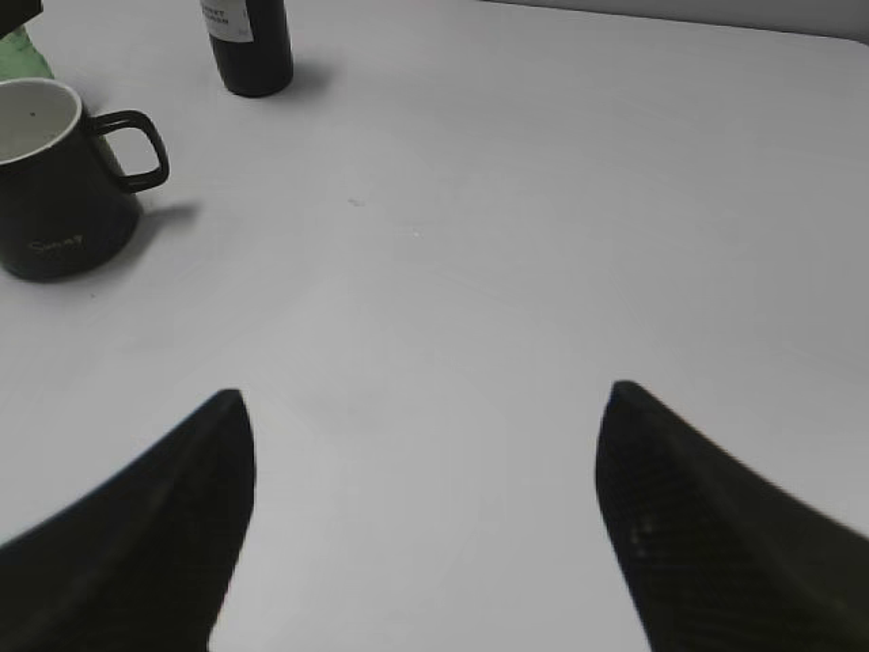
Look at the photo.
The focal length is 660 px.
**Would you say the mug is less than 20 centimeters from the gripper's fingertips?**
no

